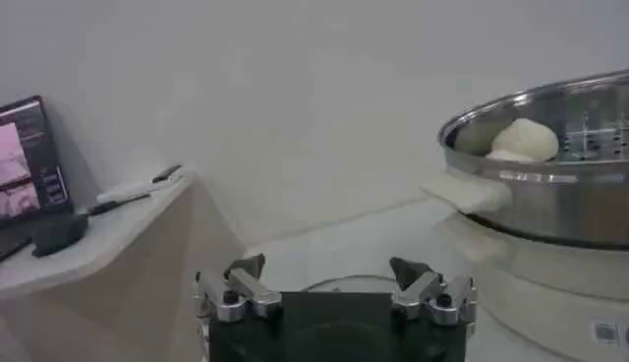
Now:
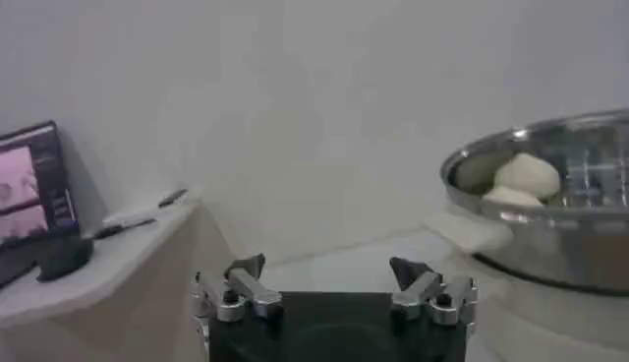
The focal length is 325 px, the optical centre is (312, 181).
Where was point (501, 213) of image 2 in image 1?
[500, 173]
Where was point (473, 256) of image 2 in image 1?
[472, 218]
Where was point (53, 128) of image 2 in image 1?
[39, 103]
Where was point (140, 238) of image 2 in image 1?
[134, 213]
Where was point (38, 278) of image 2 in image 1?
[33, 254]
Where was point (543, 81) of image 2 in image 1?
[543, 46]
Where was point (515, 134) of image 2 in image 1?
[515, 99]
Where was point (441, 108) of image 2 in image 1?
[439, 77]
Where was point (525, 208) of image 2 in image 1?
[523, 164]
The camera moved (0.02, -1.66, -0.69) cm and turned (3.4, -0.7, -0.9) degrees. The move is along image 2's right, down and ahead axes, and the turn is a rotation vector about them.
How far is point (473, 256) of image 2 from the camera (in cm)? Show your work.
Match in image 1: (472, 218)
Lens distortion: small
With the camera's turn undone = (472, 218) rotated by (-3.4, 0.7, 0.9) degrees = (478, 241)
Shift in y = 241 - 256 = -15 px
Pixels from centre = 241 - 181 = 60 px
Depth = (focal length × move down - pixels from centre × move ahead) / shift = (325 × (-1.66) - 60 × (-0.69)) / (-15) = (-539.5 - (-41.4)) / (-15) = -498.1 / (-15) = 33.2 cm
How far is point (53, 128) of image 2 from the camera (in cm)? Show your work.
Match in image 1: (39, 103)
Lens distortion: small
With the camera's turn undone = (39, 103) rotated by (-3.4, 0.7, 0.9) degrees = (50, 120)
Shift in y = 120 - 128 = -8 px, too small to triangulate
Depth ≈ 69.7 cm
